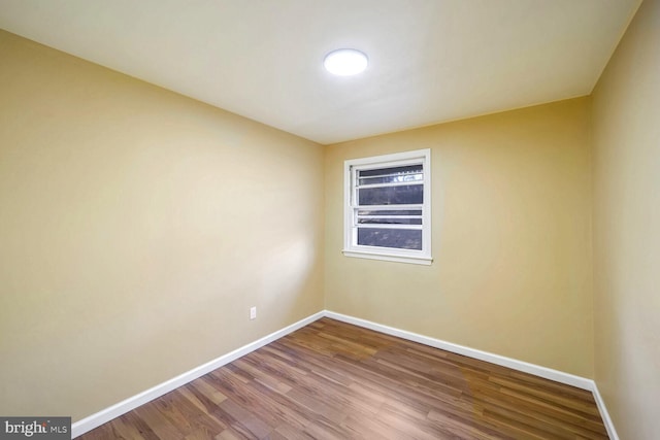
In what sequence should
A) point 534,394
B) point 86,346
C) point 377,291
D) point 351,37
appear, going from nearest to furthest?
point 351,37 < point 86,346 < point 534,394 < point 377,291

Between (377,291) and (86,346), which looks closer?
(86,346)

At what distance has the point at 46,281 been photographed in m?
1.56

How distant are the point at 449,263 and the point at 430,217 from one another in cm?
51

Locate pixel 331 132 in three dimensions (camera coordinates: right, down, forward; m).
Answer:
(0.02, -1.06, 3.13)

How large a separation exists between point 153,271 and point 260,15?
1884 millimetres

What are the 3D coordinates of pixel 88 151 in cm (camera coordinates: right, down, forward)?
(-158, -44, 170)

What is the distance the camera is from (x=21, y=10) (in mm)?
1279

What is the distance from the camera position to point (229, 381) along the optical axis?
2.22 metres

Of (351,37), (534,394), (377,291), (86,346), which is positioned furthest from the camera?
(377,291)

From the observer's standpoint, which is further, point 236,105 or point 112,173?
point 236,105

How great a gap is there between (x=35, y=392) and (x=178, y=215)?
4.30 ft

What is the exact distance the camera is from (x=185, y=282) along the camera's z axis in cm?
220

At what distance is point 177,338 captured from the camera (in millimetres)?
2156

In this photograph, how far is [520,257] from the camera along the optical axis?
236cm

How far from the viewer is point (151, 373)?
1.99m

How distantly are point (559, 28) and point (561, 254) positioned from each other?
171 cm

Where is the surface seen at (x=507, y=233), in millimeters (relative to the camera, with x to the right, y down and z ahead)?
(1654, 125, 2418)

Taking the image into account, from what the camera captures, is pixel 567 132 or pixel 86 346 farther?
pixel 567 132

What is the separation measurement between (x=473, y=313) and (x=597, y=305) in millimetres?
906

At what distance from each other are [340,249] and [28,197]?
2.85m

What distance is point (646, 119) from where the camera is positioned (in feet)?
3.91

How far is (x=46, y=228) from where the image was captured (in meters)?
1.56
